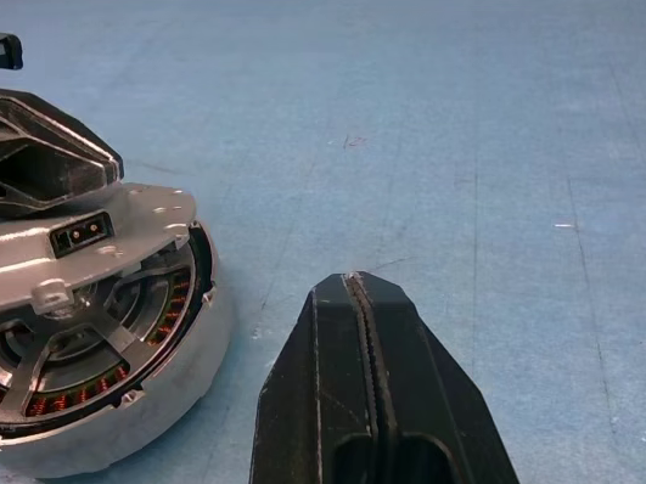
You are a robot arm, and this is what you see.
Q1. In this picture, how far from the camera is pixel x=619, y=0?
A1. about 32.9 cm

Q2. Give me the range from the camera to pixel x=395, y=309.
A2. about 8.2 cm

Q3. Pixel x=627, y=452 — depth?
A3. about 13.6 cm

